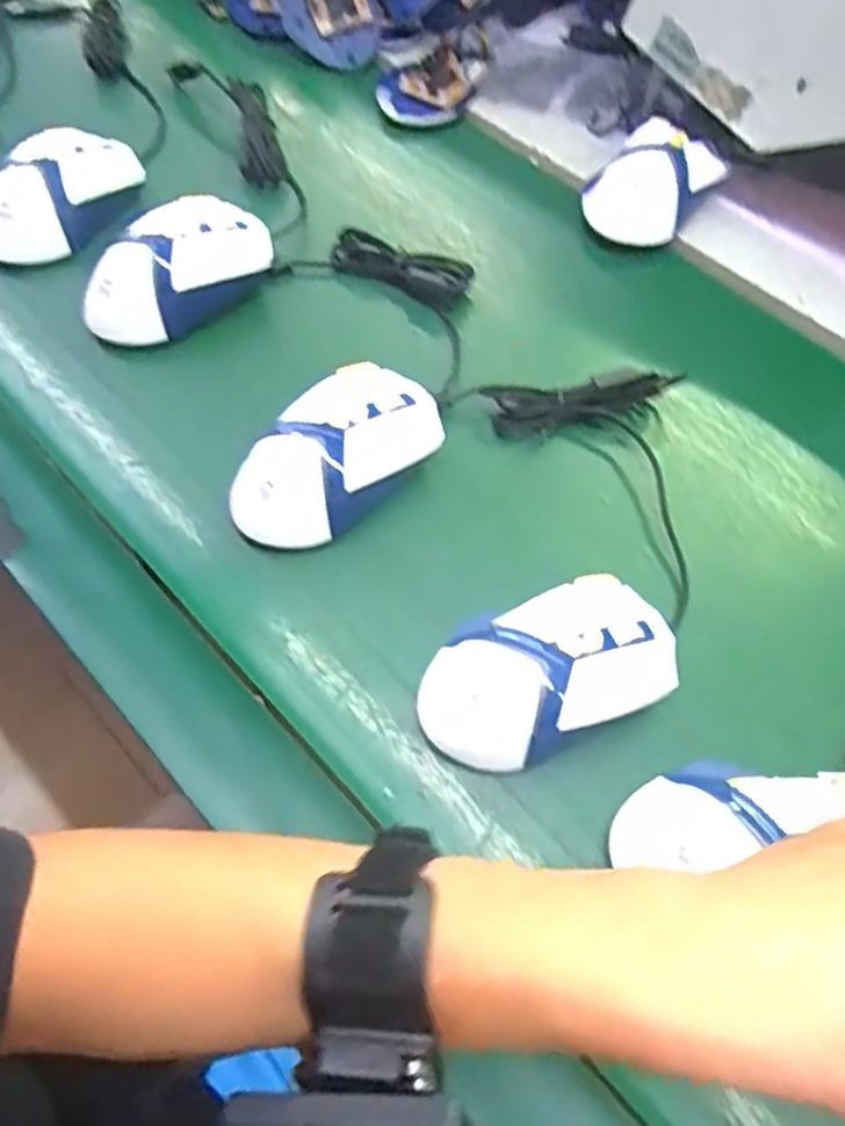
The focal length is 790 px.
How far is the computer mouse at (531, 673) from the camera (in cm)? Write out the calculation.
Endpoints: (423, 734), (662, 615)
Physical size ≈ 12.3 cm
Size in pixels = √((662 - 423)² + (734 - 615)²) = 267 px
Distance = focal length · physical size / size in pixels = 790 · 12.3 / 267 = 36.4 cm
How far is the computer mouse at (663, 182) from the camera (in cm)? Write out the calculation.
Endpoints: (697, 140), (608, 242)
Physical size ≈ 9.3 cm
Size in pixels = √((697 - 608)² + (242 - 140)²) = 135 px
Distance = focal length · physical size / size in pixels = 790 · 9.3 / 135 = 54.4 cm
